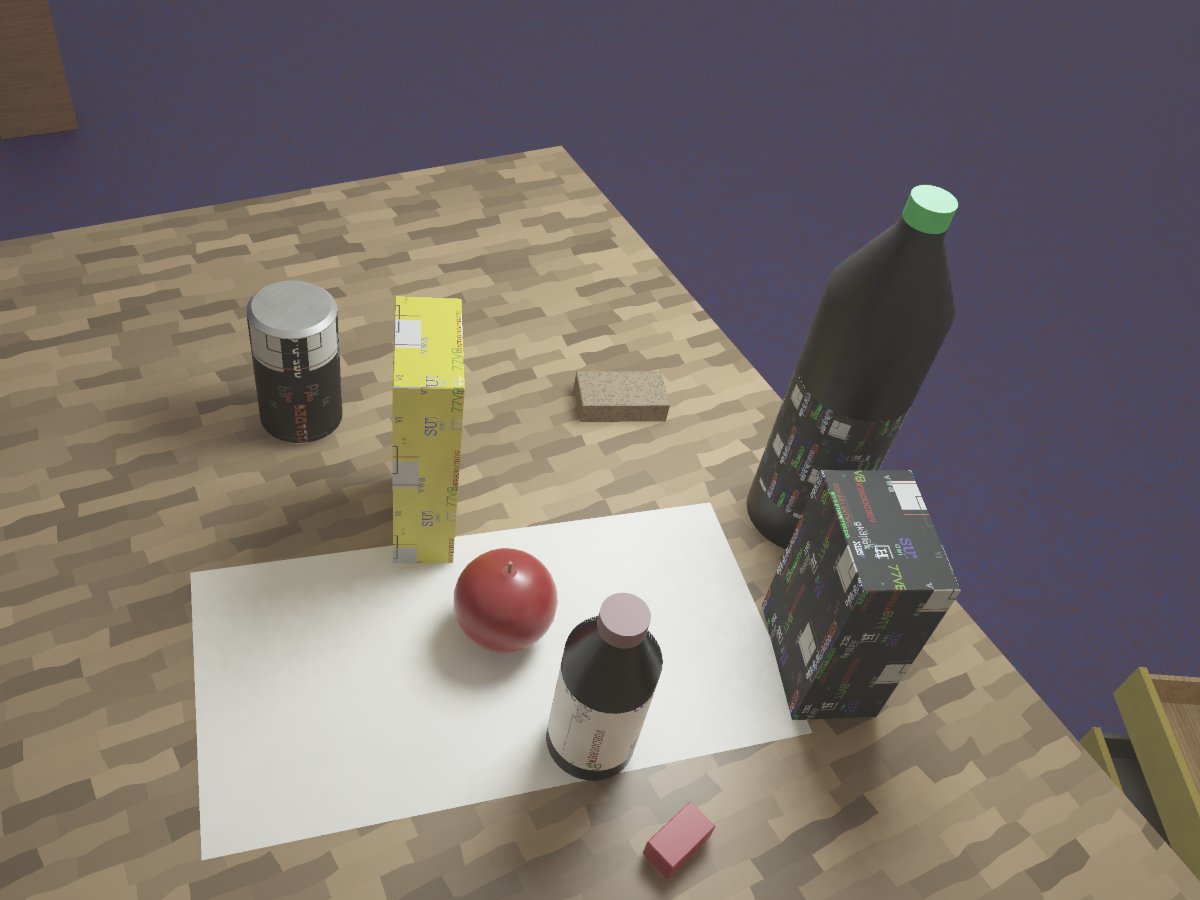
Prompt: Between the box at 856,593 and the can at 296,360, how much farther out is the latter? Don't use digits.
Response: six inches

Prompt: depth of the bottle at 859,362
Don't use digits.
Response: twenty-eight inches

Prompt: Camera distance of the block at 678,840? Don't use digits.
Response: twenty-six inches

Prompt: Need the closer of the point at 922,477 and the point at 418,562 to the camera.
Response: the point at 418,562

